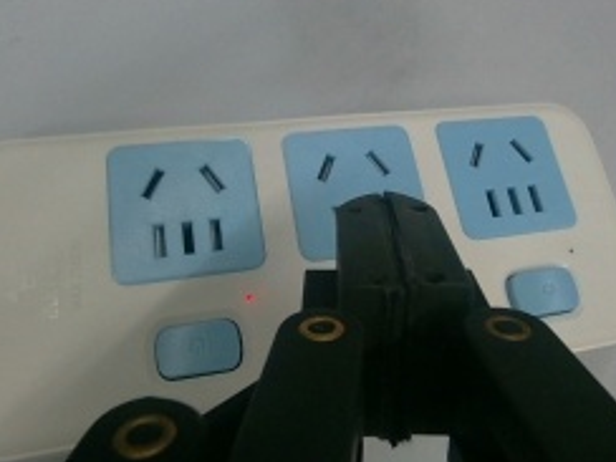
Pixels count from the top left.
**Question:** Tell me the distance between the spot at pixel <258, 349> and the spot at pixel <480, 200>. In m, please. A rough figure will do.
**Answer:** 0.07 metres.

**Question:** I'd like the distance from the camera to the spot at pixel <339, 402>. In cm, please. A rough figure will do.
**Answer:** 6 centimetres.

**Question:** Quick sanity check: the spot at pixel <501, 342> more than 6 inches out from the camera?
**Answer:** No.

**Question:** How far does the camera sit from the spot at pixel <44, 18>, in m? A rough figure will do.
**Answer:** 0.18 metres.

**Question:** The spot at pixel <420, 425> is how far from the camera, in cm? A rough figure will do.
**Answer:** 8 centimetres.

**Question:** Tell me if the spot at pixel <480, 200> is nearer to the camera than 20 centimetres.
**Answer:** Yes.

